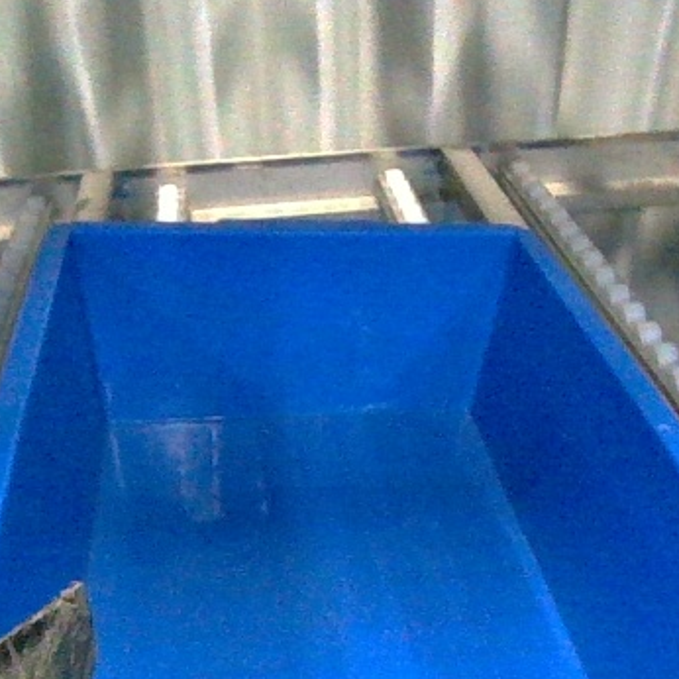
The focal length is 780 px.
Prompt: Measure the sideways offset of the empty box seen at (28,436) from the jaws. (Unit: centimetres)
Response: left: 17.2

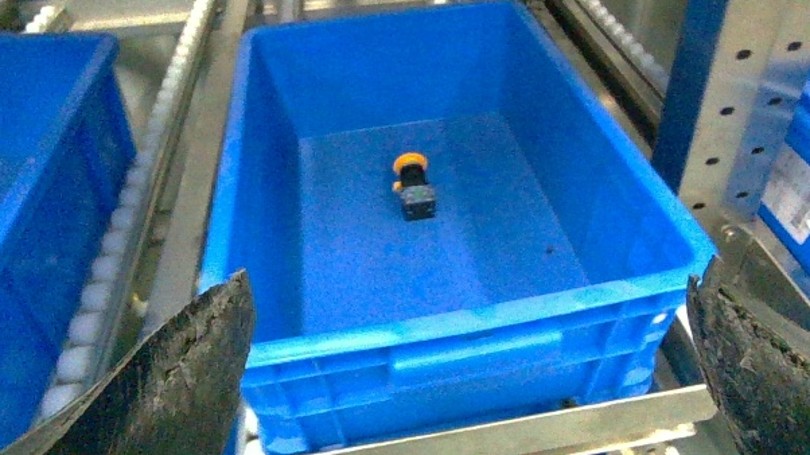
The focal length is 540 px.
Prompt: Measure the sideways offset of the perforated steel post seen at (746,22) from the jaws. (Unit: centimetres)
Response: right: 21.4

